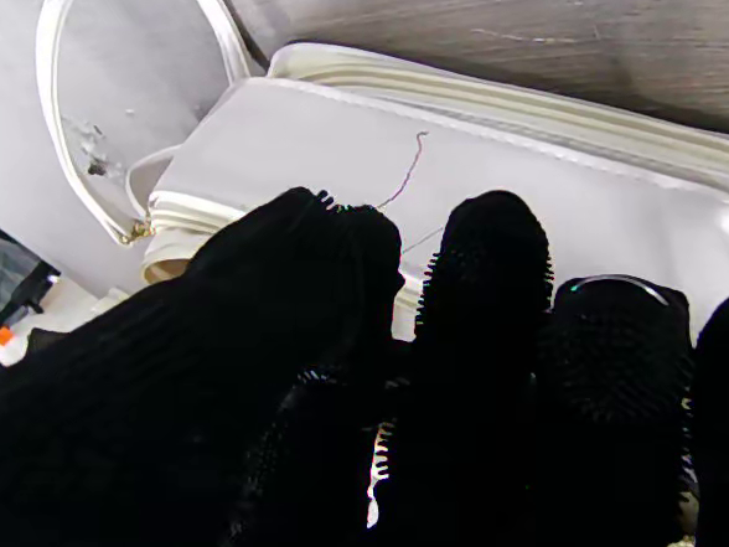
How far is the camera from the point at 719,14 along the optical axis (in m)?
0.156

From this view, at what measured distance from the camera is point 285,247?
0.278 ft

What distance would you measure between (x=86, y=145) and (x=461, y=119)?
35.6 centimetres

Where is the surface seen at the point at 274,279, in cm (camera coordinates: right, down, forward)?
(-1.0, 0.1, 8.1)

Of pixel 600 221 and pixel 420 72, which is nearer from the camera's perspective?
pixel 600 221

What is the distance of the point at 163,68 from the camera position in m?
0.328

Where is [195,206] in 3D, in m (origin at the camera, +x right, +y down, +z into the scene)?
(-0.054, -0.022, 0.222)

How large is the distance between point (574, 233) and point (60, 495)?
0.494 feet

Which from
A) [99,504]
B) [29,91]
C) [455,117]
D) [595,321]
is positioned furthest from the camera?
[29,91]

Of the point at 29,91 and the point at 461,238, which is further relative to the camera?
the point at 29,91

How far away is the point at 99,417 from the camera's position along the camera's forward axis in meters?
0.064

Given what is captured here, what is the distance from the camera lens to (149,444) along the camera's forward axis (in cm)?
6.5

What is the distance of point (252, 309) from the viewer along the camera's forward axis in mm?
77

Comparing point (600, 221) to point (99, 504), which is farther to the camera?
point (600, 221)

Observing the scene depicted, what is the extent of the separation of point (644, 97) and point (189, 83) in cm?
21.8

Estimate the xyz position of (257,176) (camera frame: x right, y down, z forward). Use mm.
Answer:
(-34, -31, 220)

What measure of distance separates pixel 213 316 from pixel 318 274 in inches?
0.62

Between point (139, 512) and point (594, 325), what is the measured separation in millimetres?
60

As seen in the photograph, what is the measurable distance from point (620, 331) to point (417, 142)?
0.437 ft

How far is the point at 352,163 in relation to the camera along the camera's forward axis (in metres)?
0.216

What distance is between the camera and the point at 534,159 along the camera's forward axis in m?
0.195

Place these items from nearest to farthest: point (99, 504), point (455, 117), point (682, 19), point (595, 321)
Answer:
point (99, 504)
point (595, 321)
point (682, 19)
point (455, 117)

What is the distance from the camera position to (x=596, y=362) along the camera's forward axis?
8.9 centimetres
